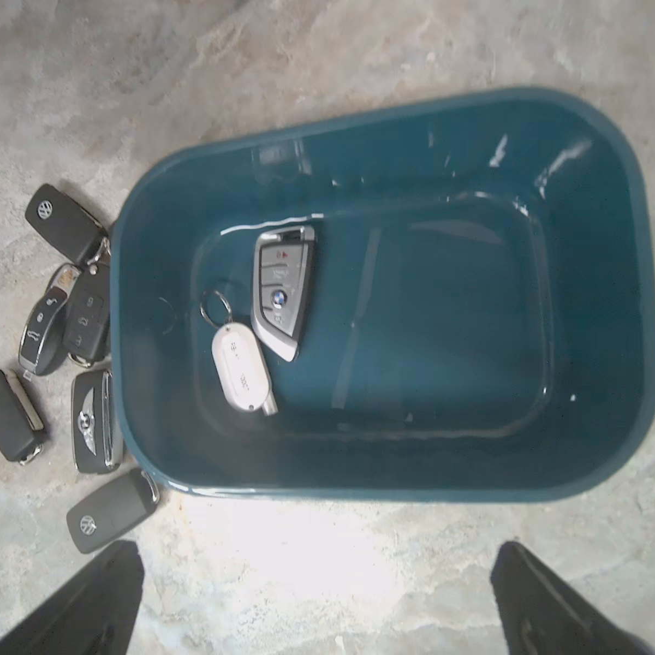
Q1. In reach or out of reach: with a 300mm straight-line reach from the fingertips, is the dark teal storage box located at (x=472, y=378) within reach?
A) Yes
B) No
A1. A)

Q2. Looking through the camera, how would the silver BMW key located at (x=283, y=246) have to move, left/right, up/down and forward/back, to end up at the dark teal storage box located at (x=472, y=378)?
A) left 113mm / up 76mm / back 14mm
B) left 113mm / down 76mm / back 14mm
C) right 113mm / up 76mm / back 14mm
D) right 113mm / down 76mm / back 14mm
A2. D)

Q3. Of the two objects the white tag located at (x=236, y=346) and the black car key located at (x=115, y=508), which is at the greater distance from the gripper's fingertips?
A) the white tag
B) the black car key
A3. B)

Q4. Which direction, right or left, gets the white tag located at (x=236, y=346) over to the silver-faced fob located at (x=42, y=353)?
A) right
B) left
A4. B)

Q5. Would a 200mm forward shift leave the gripper's fingertips beyond the silver-faced fob located at (x=42, y=353)?
A) No
B) Yes
A5. B)

